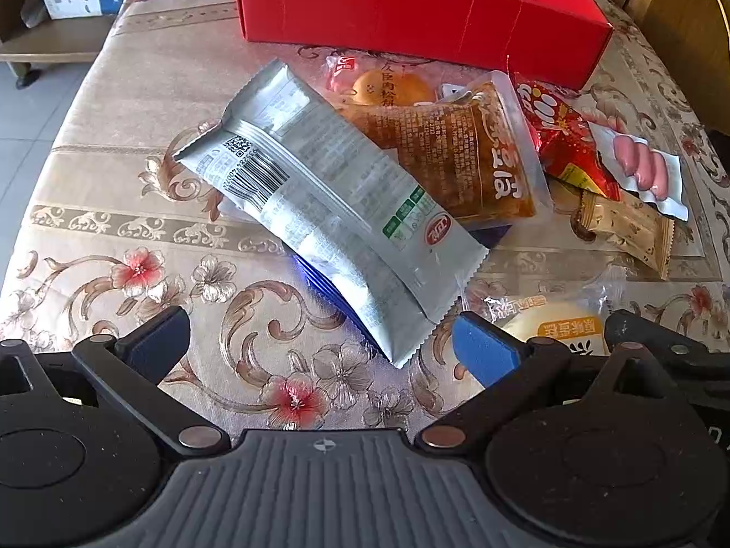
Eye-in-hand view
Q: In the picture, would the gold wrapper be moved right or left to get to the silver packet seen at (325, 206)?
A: left
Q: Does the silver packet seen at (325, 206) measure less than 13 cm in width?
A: yes
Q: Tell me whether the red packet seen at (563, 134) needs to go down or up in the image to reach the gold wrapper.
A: down
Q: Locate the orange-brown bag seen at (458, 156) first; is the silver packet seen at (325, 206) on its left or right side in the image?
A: left
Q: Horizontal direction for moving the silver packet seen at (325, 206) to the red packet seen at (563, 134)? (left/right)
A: right
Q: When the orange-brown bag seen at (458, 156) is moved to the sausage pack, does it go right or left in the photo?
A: right
